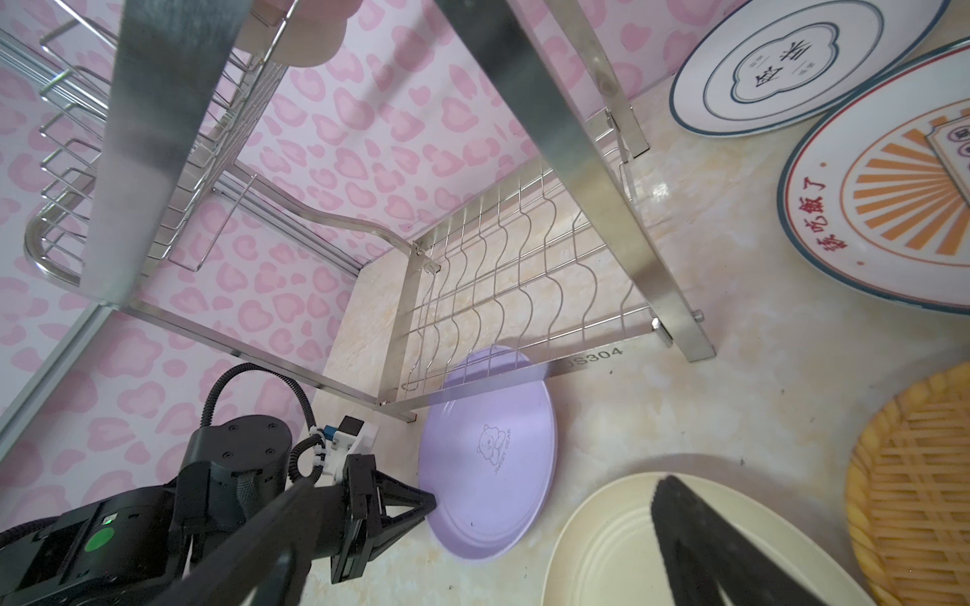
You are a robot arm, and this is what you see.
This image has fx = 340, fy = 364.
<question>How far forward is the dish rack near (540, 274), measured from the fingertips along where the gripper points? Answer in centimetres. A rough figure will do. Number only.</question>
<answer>34</answer>
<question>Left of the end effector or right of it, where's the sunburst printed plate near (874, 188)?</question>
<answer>right</answer>
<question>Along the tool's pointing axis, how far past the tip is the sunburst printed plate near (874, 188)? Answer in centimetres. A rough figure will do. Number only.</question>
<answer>19</answer>
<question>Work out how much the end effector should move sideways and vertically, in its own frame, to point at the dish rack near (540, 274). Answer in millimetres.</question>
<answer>right 79; down 74</answer>
